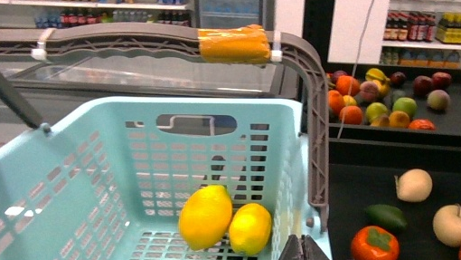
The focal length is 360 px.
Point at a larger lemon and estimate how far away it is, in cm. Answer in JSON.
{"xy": [205, 216], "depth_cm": 46.0}
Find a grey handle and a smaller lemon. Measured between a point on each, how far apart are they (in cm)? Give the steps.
Grey handle: at (317, 131), depth ~ 24.4 cm
Smaller lemon: at (250, 228), depth ~ 45.8 cm
Offset in the image plane ~ 11.2 cm
Depth offset = 45.8 - 24.4 = 21.4 cm
Distance = sqrt(offset in the image plane**2 + depth offset**2) = sqrt(11.2**2 + 21.4**2) = 24.2 cm
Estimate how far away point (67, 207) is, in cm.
39.0
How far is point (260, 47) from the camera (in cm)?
24.1
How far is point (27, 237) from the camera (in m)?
0.335
